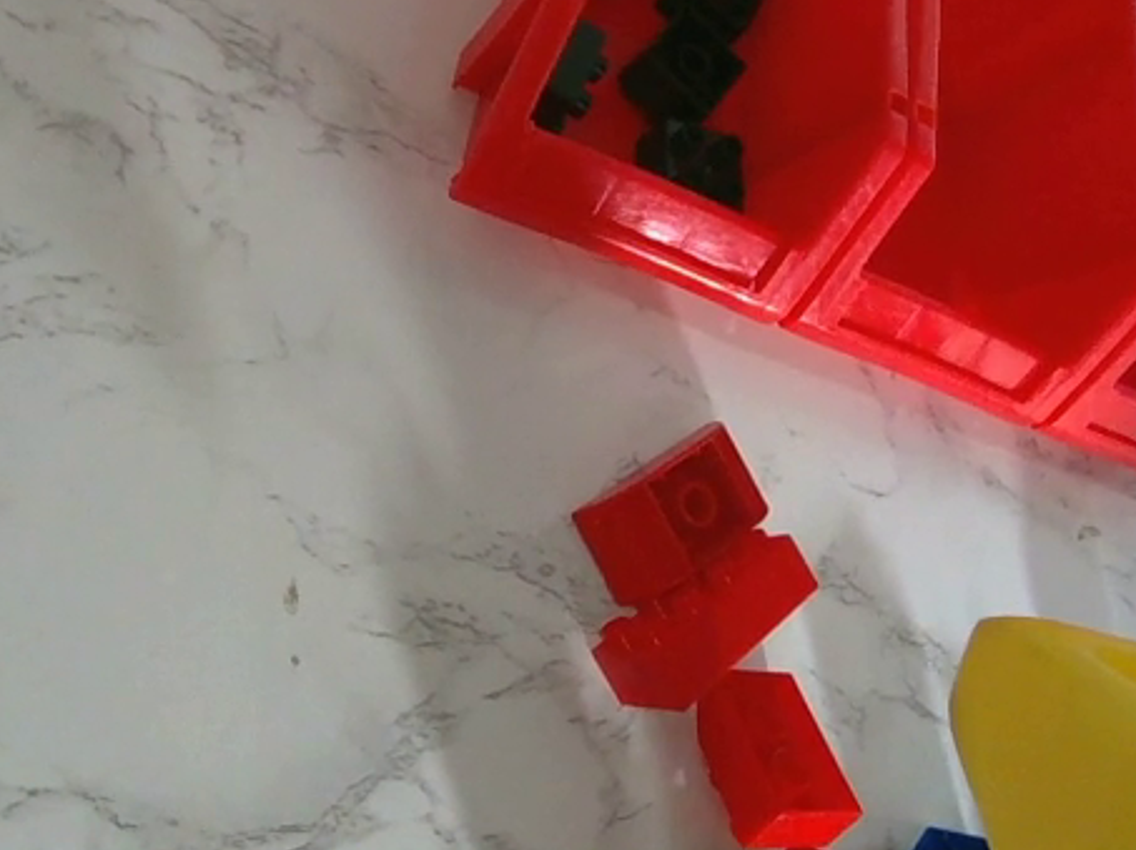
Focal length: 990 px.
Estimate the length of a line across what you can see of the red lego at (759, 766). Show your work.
Real size ≈ 3.7 cm
Endpoints: (717, 788), (823, 736)
Apparent size = √((823 − 717)² + (788 − 736)²) = 118 px
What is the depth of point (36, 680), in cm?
23.3
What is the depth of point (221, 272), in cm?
27.8
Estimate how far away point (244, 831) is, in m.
0.243
